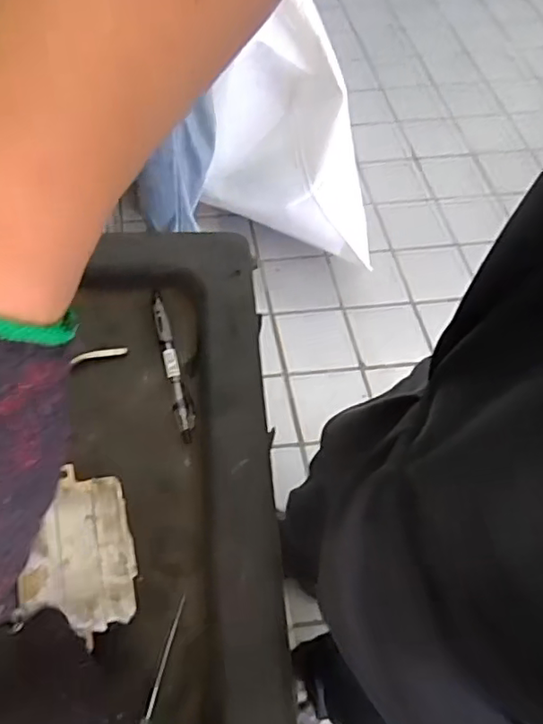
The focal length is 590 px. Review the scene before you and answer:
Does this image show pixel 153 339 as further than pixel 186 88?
Yes

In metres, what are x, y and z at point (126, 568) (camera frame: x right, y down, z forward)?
(-0.092, 0.130, 0.356)

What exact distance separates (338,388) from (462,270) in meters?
0.58

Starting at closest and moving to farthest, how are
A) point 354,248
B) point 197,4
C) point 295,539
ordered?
point 197,4 → point 295,539 → point 354,248

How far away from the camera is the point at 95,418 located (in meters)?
0.43

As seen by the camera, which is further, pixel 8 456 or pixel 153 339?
pixel 153 339

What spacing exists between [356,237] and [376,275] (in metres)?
0.14

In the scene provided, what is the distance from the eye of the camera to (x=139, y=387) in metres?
0.45

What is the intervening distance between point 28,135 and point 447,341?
0.28 metres

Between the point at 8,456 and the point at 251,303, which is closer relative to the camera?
the point at 8,456

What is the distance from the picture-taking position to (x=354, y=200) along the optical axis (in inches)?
67.36

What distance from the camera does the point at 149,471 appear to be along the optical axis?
423 millimetres

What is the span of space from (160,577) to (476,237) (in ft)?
5.82

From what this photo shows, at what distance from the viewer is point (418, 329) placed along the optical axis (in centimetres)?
172.3

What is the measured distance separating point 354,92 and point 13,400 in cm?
240.7

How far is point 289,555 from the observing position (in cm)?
103.6

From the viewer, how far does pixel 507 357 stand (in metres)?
0.30

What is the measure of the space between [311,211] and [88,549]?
58.55 inches

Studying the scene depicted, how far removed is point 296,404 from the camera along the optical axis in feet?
5.09

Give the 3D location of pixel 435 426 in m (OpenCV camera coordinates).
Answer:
(0.091, 0.038, 0.361)

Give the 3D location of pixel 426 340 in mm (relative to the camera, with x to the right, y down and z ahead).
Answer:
(406, -54, 1705)

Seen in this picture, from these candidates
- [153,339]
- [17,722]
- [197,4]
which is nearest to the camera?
[197,4]

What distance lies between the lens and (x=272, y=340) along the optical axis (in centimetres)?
164.9
